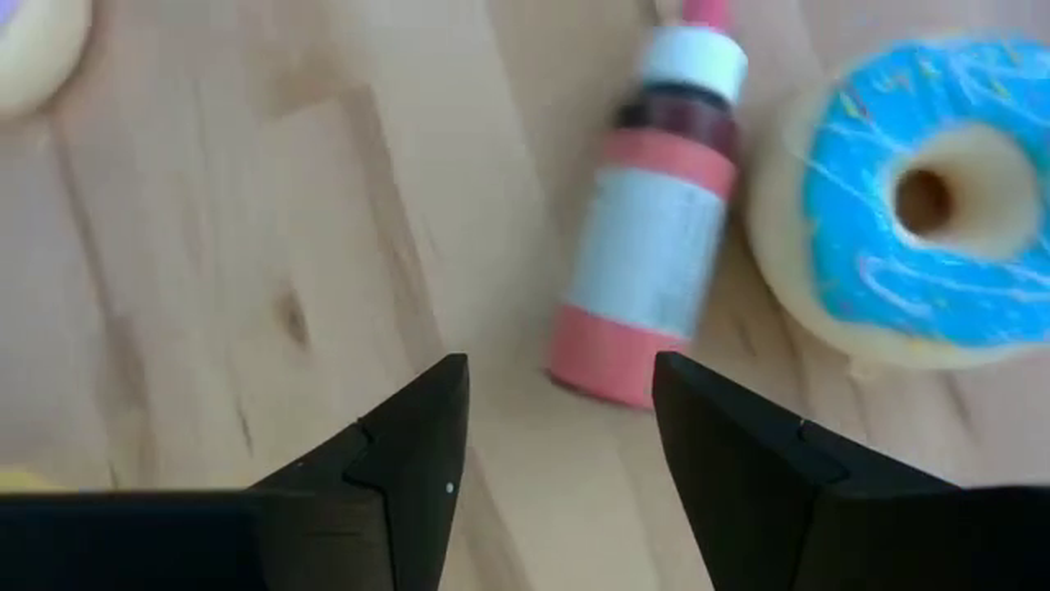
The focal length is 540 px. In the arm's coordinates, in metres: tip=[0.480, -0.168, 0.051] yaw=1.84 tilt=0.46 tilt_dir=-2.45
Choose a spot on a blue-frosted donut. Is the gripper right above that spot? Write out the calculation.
Blue-frosted donut: pixel (894, 214)
Spot straight below the gripper: (581, 376)
Gap right in the picture ≈ 0.075 m
Gap up in the picture ≈ 0.039 m
Picture right, in the arm's axes = (cos(yaw), sin(yaw)) = (cos(1.84), sin(1.84)) = (-0.266, 0.964)
Picture up, in the arm's axes = (-sin(yaw), cos(yaw)) = (-0.964, -0.266)
Move = gap right · picture right + gap up · picture up = 0.075 · (-0.266, 0.964) + 0.039 · (-0.964, -0.266) = (-0.058, 0.062) m
Goal = tip + move = (0.480, -0.168) + (-0.058, 0.062) = (0.422, -0.106) m
Length of the move = √((-0.058)² + 0.062²) = 0.085 m
Lined up (within 0.02 m)? 0.085 ≥ 0.02, so no
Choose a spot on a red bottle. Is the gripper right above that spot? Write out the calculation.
Red bottle: pixel (642, 274)
Spot straight below the gripper: (581, 376)
Gap right in the picture ≈ 0.015 m
Gap up in the picture ≈ 0.024 m
Picture right, in the arm's axes = (cos(yaw), sin(yaw)) = (cos(1.84), sin(1.84)) = (-0.266, 0.964)
Picture up, in the arm's axes = (-sin(yaw), cos(yaw)) = (-0.964, -0.266)
Move = gap right · picture right + gap up · picture up = 0.015 · (-0.266, 0.964) + 0.024 · (-0.964, -0.266) = (-0.027, 0.008) m
Goal = tip + move = (0.480, -0.168) + (-0.027, 0.008) = (0.453, -0.160) m
Length of the move = √((-0.027)² + 0.008²) = 0.028 m
Lined up (within 0.02 m)? 0.028 ≥ 0.02, so no
